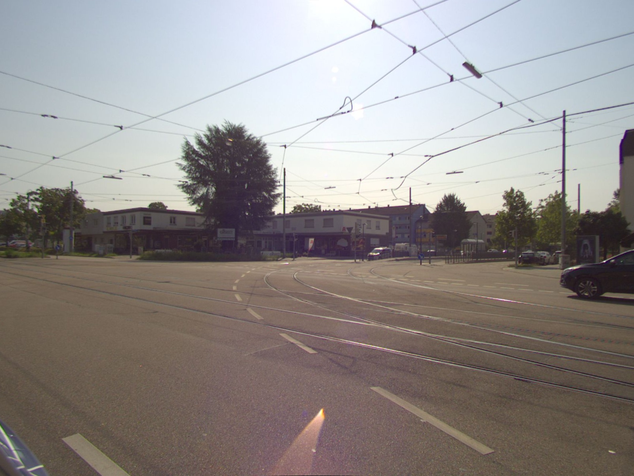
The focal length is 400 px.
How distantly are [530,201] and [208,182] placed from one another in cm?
3756

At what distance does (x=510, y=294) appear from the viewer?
14127mm

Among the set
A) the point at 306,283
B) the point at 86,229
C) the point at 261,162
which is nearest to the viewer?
the point at 306,283

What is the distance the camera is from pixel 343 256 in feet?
209

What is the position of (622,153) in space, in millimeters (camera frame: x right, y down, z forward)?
(28504, -7641, 36903)

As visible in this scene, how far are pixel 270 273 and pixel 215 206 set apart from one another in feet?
104

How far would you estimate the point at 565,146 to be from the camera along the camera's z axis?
30624 millimetres

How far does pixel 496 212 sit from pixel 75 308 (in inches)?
1438

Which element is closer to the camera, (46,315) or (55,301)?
(46,315)

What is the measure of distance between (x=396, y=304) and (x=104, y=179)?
33898 millimetres

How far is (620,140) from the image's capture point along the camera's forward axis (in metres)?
39.9

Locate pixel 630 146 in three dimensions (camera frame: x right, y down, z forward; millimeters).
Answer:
(28988, -8215, 36596)

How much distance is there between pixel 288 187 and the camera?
51735mm

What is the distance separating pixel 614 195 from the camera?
145ft

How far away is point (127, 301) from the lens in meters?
10.8

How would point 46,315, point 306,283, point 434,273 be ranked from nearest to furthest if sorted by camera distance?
point 46,315, point 306,283, point 434,273

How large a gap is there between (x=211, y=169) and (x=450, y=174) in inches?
1308

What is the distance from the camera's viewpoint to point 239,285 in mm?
15711

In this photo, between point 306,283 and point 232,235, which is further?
point 232,235

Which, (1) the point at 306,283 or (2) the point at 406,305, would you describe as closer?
(2) the point at 406,305

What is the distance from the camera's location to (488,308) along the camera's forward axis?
10434mm

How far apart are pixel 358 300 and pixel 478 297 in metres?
4.26

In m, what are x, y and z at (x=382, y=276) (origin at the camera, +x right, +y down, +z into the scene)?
(3.77, 2.15, 22.62)
